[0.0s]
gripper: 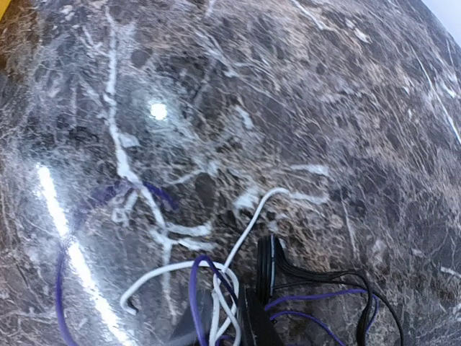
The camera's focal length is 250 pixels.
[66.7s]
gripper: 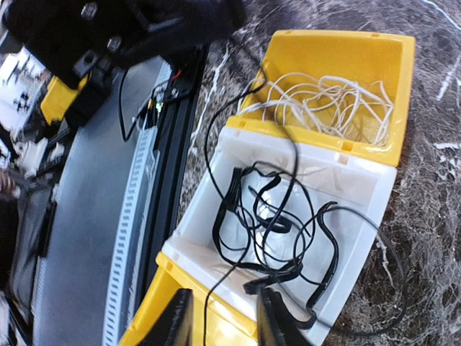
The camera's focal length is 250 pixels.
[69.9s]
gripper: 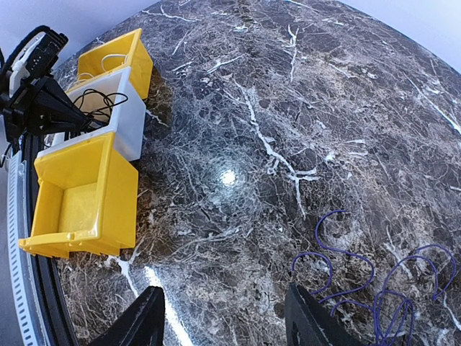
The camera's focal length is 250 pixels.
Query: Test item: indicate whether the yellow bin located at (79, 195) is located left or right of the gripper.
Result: Left.
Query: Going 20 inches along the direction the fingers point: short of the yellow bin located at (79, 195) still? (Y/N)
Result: N.
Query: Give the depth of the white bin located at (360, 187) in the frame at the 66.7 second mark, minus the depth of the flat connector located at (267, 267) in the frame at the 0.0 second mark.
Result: 1.4 inches.
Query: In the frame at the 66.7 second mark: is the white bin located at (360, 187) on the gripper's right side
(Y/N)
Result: Y.
